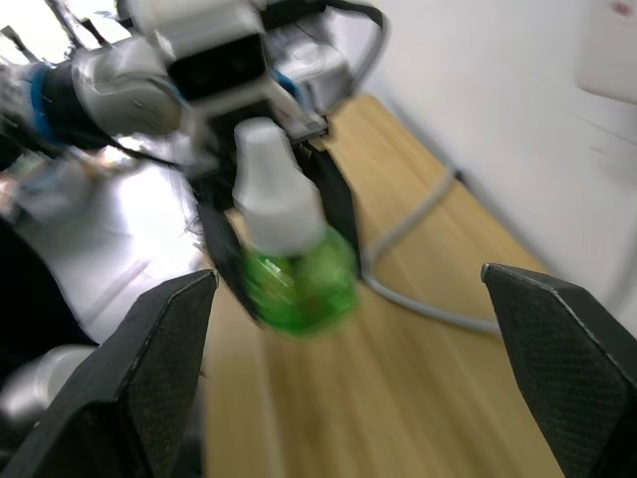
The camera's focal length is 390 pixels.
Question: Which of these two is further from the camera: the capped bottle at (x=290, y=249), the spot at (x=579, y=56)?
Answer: The spot at (x=579, y=56)

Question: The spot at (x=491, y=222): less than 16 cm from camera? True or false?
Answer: False

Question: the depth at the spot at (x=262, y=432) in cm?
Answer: 28.3 cm

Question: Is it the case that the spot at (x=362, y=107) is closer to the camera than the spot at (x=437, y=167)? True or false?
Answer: False

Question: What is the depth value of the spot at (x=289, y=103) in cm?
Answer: 19.7 cm

